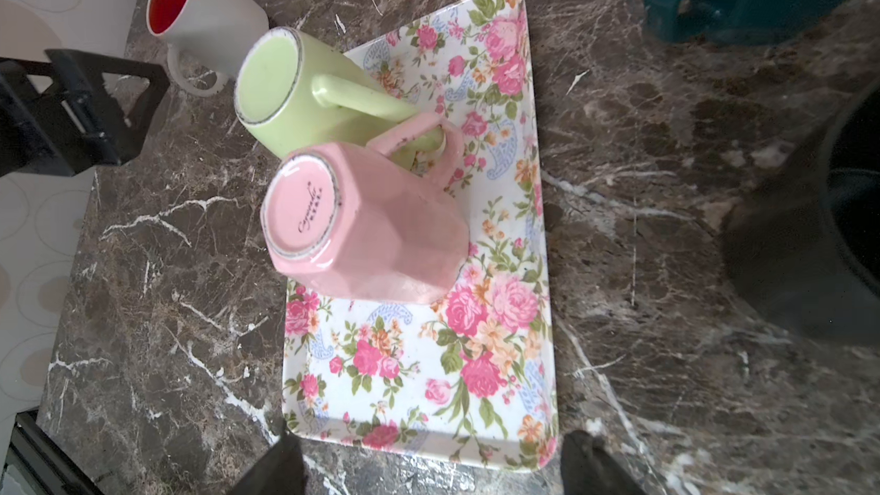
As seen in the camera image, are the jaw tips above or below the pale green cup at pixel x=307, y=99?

The jaw tips appear below the pale green cup at pixel x=307, y=99 in the camera image.

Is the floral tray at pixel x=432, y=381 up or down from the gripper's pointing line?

For pointing at the floral tray at pixel x=432, y=381, the required vertical shift in the tool frame is down.

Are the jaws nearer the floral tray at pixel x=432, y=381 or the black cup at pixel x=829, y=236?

Weighing the floral tray at pixel x=432, y=381 against the black cup at pixel x=829, y=236, the one closer to the hand is the black cup.

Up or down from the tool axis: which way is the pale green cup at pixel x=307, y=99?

In the gripper's frame, the vertical direction toward the pale green cup at pixel x=307, y=99 is up.

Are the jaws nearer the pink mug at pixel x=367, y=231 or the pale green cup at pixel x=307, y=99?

Weighing the pink mug at pixel x=367, y=231 against the pale green cup at pixel x=307, y=99, the one closer to the hand is the pink mug.

